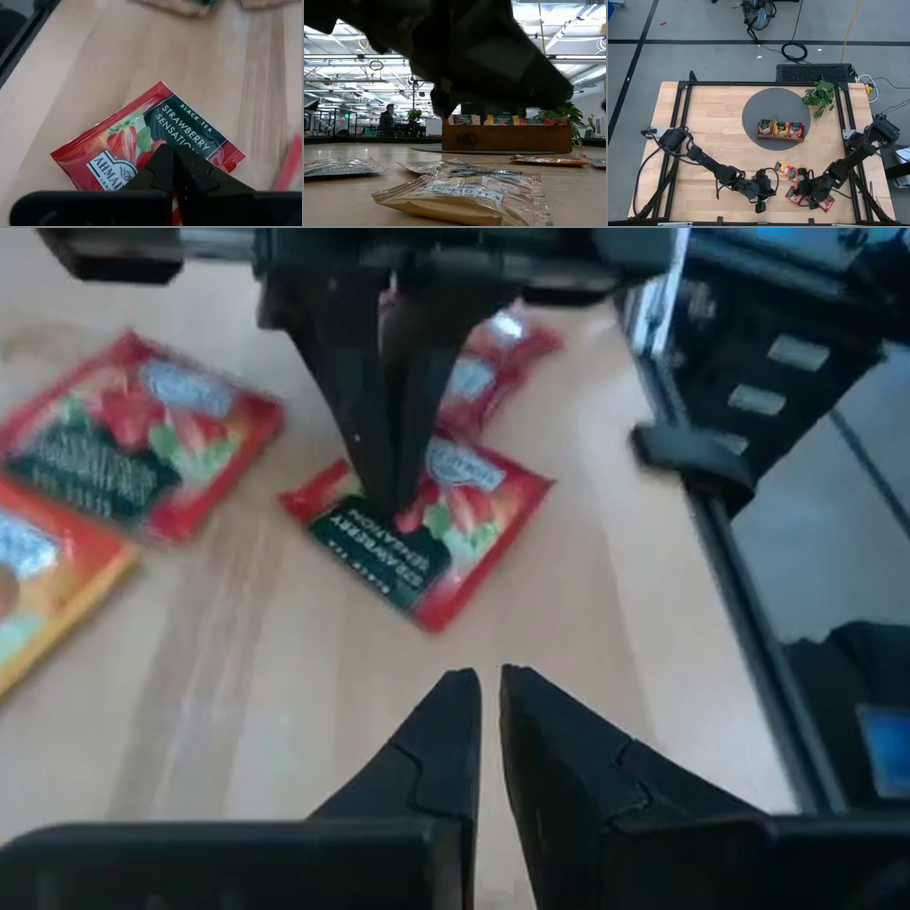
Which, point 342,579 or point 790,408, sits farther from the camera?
point 790,408

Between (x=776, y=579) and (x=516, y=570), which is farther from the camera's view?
(x=776, y=579)

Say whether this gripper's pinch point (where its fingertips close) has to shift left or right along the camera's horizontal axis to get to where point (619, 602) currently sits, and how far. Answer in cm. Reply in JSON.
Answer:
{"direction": "right", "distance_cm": 5.0}

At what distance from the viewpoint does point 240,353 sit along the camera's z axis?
0.232m

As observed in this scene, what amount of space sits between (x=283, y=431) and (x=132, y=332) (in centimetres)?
6.7

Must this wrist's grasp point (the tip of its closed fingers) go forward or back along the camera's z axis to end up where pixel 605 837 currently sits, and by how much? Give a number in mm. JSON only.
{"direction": "back", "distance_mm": 50}

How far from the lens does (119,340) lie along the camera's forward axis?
21.0 cm

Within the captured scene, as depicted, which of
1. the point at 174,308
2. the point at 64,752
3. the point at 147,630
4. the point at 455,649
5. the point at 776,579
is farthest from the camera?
the point at 776,579

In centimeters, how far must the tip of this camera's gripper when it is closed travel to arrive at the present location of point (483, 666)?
6.9

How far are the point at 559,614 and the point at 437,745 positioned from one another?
0.430ft

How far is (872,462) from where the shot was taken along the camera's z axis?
217.6 cm

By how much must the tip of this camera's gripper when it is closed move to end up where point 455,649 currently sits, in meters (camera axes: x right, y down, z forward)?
(-0.005, 0.003, 0.069)

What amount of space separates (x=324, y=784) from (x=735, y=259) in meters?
0.433

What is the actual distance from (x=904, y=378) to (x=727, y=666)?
129.30 inches

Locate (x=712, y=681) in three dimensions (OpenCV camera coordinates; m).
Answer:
(0.083, 0.037, 0.202)

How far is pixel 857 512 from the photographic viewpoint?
1924mm

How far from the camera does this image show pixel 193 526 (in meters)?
0.174

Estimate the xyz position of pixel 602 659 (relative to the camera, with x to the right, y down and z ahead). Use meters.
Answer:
(0.046, 0.028, 0.194)

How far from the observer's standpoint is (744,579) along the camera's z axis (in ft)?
0.794

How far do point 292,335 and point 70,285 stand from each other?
0.351 feet

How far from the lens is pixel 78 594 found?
151mm

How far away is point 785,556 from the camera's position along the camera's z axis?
1.669 m

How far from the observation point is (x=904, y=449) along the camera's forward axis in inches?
90.76

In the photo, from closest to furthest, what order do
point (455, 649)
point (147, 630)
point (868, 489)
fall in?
1. point (147, 630)
2. point (455, 649)
3. point (868, 489)

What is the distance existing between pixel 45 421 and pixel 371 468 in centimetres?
10.0

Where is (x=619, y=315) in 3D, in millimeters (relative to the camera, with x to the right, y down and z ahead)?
(92, -142, 350)

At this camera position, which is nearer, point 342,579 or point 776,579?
point 342,579
